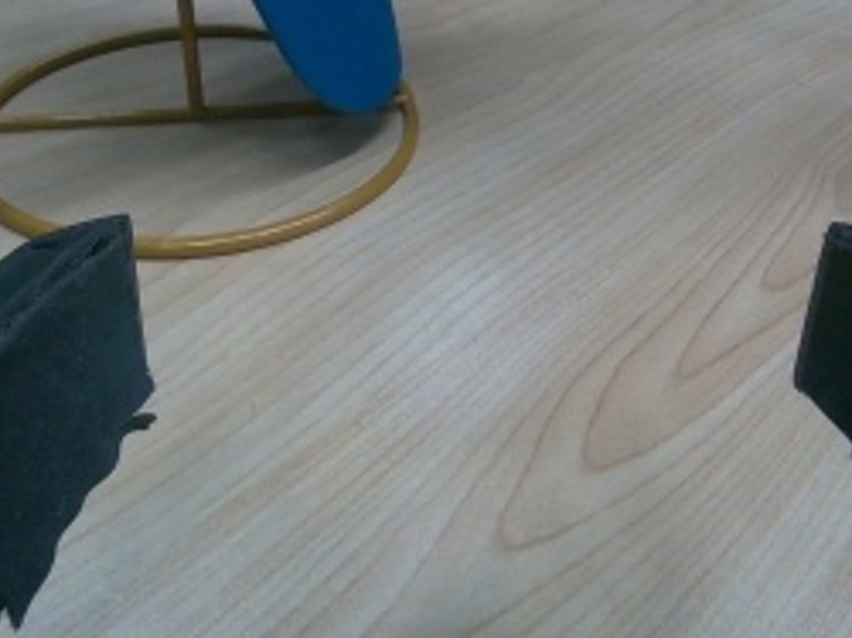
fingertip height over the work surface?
around 6.4cm
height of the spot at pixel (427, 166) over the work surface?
around 0.0cm
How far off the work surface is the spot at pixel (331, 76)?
around 3.7cm
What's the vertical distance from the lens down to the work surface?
around 13.8cm
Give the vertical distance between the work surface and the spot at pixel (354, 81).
around 3.2cm
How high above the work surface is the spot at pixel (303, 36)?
around 5.0cm
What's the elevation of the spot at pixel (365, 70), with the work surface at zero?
around 3.3cm
